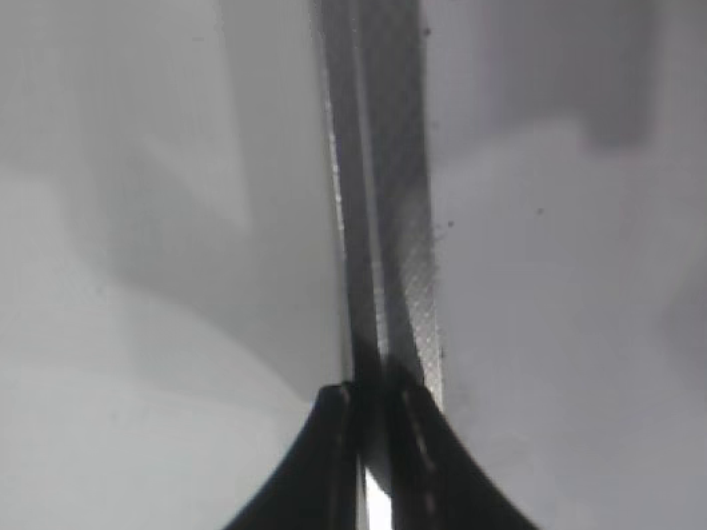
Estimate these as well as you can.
**Quick one: the spot at pixel (520, 495) nearer the lens than the spot at pixel (455, 140)?**
nope

**Quick one: the spot at pixel (456, 513) nearer the lens than the spot at pixel (4, 338)?**
yep

**If I'm looking through this camera, how far away is the spot at pixel (316, 489)?**
~8.3cm

**What's the distance to the spot at pixel (322, 474) from the camera position?**
~8.6cm

**Depth of the spot at pixel (514, 519) from the viewer?**
~7.7cm

**Measure the straight-line distance from the spot at pixel (455, 140) to the spot at pixel (514, 519).**
~7.3cm

**If you measured straight from the spot at pixel (520, 495) to the spot at pixel (4, 338) with a ruler, what would you get?**
~11.8cm

